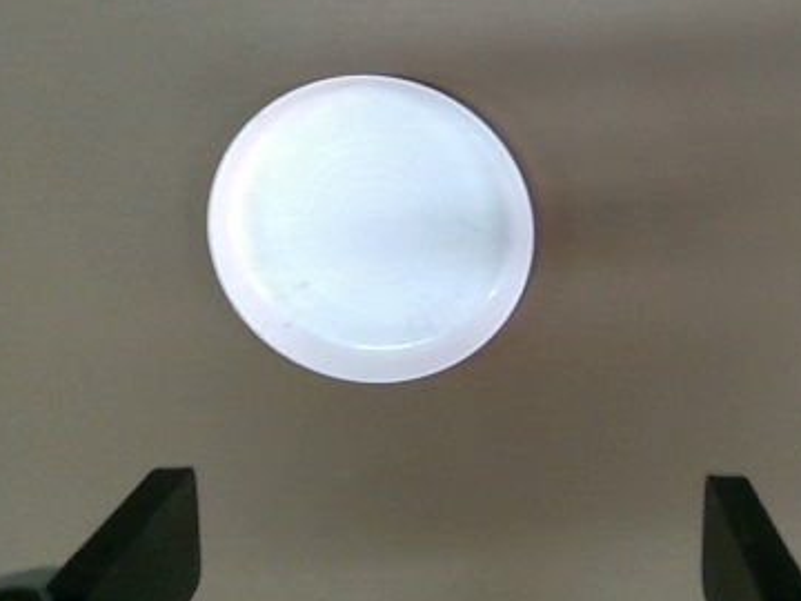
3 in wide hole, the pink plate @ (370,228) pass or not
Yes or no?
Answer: No.
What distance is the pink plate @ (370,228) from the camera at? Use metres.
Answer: 0.507
